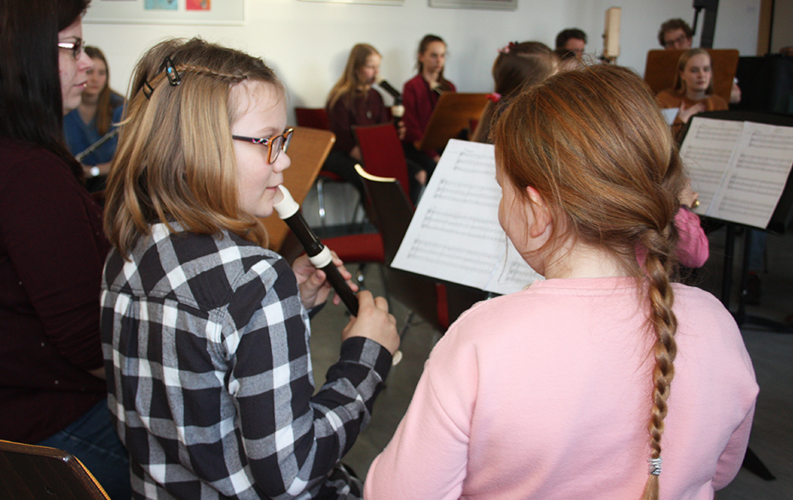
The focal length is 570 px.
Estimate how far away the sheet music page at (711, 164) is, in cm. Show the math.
Edges: (736, 121), (698, 213)
True size ≈ 34.3 cm
Apparent size = sqrt((736 - 698)^2 + (213 - 121)^2) = 100 px
Depth = focal length * true size / apparent size = 570 * 34.3 / 100 = 195.5 cm
